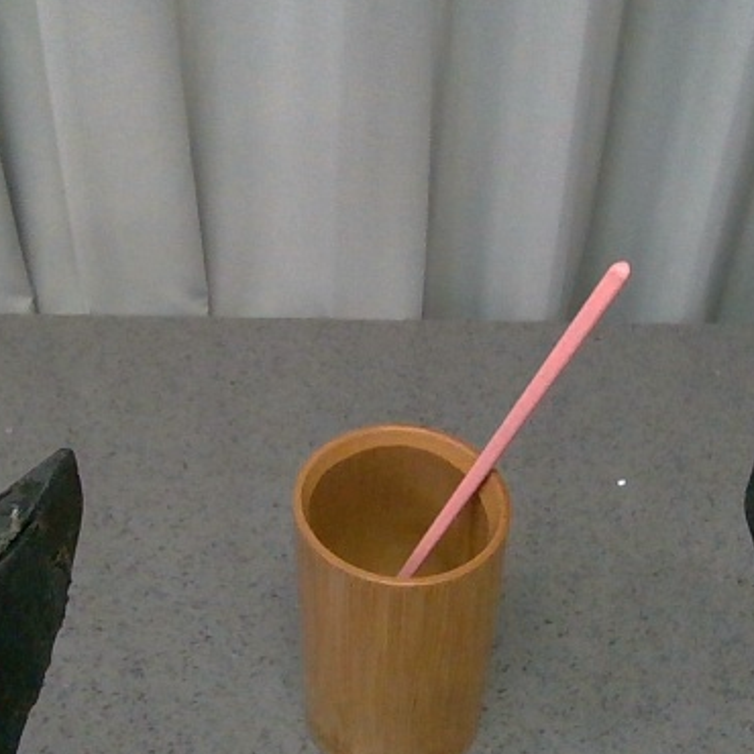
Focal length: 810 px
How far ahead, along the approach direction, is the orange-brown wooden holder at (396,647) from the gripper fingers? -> 11.3 centimetres
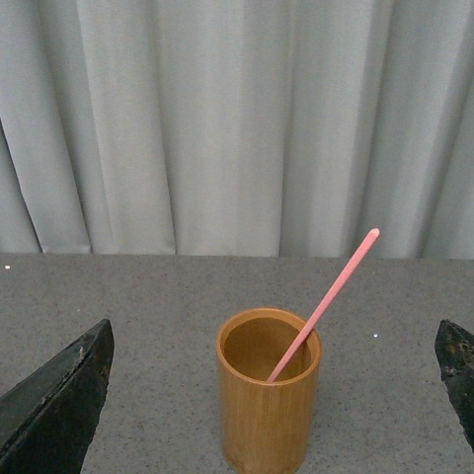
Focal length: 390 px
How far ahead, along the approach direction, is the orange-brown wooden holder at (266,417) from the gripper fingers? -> 11.3 centimetres
